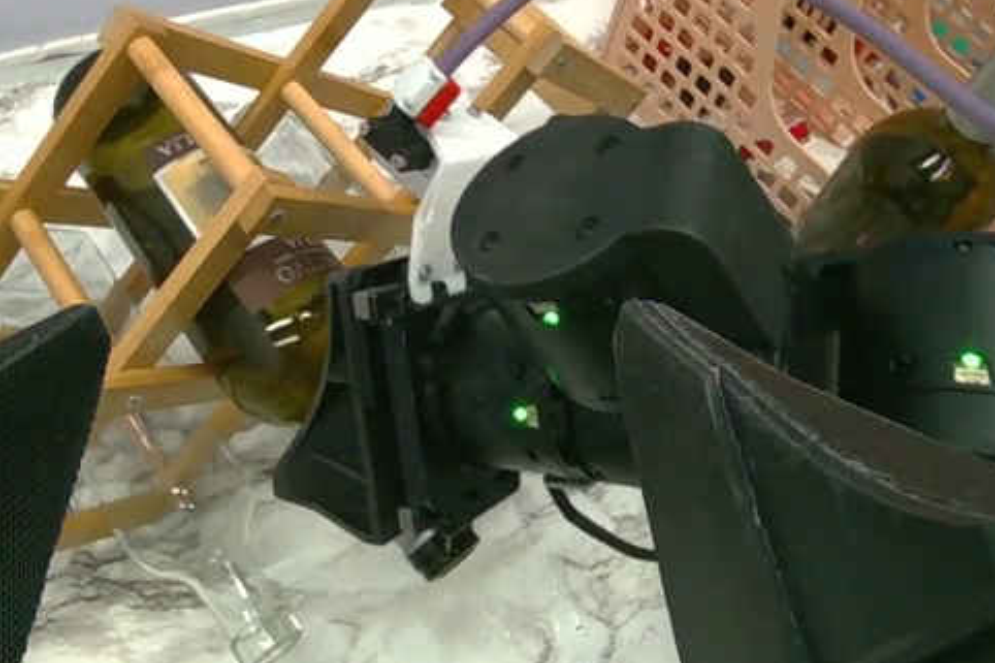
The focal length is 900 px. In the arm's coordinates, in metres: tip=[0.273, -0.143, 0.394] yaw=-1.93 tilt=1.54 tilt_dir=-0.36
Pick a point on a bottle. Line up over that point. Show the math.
Bottle: pixel (919, 182)
Where the gripper would land: below the image
Gap right in the image ≈ 0.269 m
Gap up in the image ≈ 0.193 m
Image right, in the arm's axes = (cos(yaw), sin(yaw)) = (cos(-1.93), sin(-1.93)) = (-0.352, -0.936)
Image up, in the arm's axes = (-sin(yaw), cos(yaw)) = (0.936, -0.352)
Move = gap right × image right + gap up × image up = 0.269 × (-0.352, -0.936) + 0.193 × (0.936, -0.352) = (0.086, -0.320) m
Goal = tip + move = (0.273, -0.143) + (0.086, -0.320) = (0.359, -0.463) m
Distance to move = √(0.086² + (-0.320)²) = 0.331 m
Lined up before the move (within 0.02 m)? 0.331 ≥ 0.02, so no
